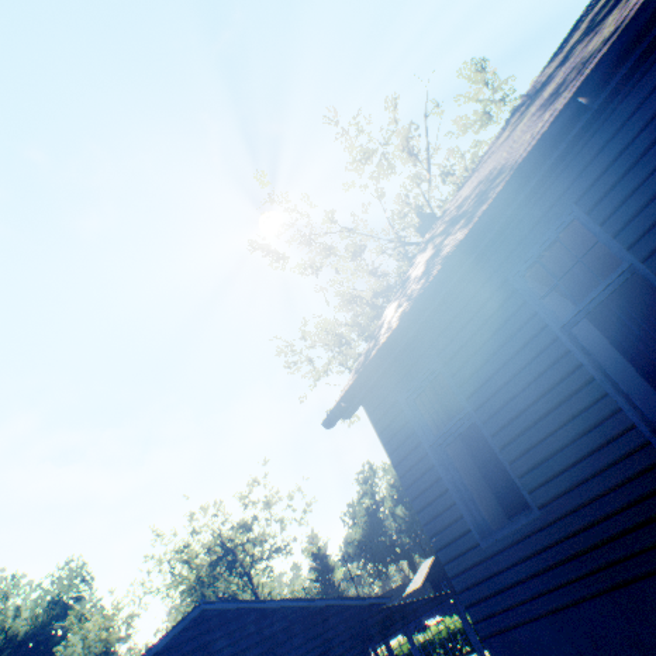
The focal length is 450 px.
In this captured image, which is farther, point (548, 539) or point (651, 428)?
point (548, 539)

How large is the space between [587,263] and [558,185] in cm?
92

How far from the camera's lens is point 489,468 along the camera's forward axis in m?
5.90

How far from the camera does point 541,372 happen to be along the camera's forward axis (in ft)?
15.7

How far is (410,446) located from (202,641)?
40.5ft

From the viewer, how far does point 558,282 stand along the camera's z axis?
456 centimetres

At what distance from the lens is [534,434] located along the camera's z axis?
494 cm

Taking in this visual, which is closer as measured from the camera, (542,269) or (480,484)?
(542,269)

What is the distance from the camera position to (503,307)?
5.09m

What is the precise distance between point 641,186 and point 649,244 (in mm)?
519

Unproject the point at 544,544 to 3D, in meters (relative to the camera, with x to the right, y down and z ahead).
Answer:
(2.29, 2.24, 4.99)

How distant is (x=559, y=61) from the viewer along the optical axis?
721 centimetres

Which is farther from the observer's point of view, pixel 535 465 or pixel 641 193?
pixel 535 465

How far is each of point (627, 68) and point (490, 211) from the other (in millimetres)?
1662

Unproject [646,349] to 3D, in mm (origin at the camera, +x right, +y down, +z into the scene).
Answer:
(3047, 181, 4288)

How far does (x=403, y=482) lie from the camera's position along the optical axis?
22.1ft

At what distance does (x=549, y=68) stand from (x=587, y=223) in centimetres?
602

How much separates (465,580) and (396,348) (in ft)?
9.70

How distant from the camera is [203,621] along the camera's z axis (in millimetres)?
15154

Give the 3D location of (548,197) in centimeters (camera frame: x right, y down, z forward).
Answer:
(229, -137, 451)

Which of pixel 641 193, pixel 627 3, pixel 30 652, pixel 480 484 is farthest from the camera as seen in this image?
pixel 30 652

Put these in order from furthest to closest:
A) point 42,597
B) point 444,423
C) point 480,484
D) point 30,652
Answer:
1. point 42,597
2. point 30,652
3. point 444,423
4. point 480,484

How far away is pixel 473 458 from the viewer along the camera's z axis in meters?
6.08
